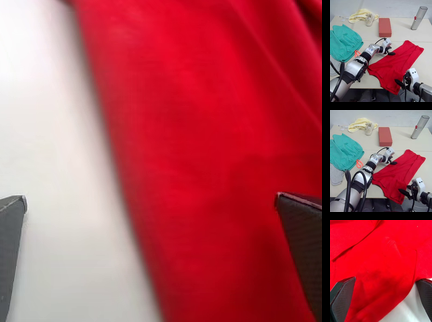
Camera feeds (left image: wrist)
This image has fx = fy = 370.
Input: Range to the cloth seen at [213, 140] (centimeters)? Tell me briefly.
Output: Approximately 11.7 cm.
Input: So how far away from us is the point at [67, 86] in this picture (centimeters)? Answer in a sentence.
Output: It's about 13.1 cm away.
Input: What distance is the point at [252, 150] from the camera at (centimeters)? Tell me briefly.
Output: Approximately 12.0 cm.
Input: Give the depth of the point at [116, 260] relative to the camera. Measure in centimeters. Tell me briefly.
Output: Close to 10.3 cm.
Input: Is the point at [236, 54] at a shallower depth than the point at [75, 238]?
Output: no
